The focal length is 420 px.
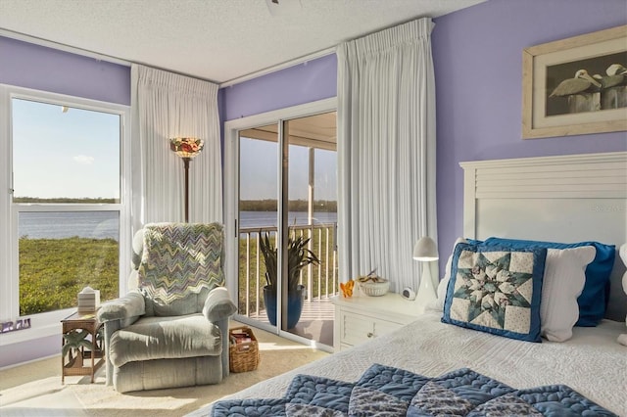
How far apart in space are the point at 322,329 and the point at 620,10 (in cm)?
292

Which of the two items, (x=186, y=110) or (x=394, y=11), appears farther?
(x=186, y=110)

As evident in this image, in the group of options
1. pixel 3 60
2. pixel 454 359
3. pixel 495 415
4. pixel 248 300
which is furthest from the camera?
pixel 248 300

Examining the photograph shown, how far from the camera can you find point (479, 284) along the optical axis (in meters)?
1.92

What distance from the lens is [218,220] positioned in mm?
4355

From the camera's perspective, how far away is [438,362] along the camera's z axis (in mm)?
1514

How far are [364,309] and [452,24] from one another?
192cm

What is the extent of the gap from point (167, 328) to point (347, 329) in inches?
46.1

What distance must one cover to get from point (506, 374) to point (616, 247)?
3.66 feet

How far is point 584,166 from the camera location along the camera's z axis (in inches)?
84.5

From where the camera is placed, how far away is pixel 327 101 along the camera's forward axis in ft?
11.1

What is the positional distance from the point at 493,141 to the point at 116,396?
2822 millimetres

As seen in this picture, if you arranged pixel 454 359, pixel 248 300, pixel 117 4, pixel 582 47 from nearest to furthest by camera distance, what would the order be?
1. pixel 454 359
2. pixel 582 47
3. pixel 117 4
4. pixel 248 300

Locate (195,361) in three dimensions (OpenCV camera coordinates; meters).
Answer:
(-0.78, 1.01, 2.75)

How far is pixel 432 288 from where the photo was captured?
8.37ft

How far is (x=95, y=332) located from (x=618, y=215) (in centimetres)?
326

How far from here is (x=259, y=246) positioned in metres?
4.17

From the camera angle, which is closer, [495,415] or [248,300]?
[495,415]

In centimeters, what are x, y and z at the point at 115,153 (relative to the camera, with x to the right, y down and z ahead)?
(-179, -50, 377)

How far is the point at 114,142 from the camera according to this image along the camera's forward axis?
377 centimetres

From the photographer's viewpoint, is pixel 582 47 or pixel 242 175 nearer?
pixel 582 47

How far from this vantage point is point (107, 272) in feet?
12.3

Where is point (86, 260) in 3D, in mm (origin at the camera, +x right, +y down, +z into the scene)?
(-1954, 452, 3604)
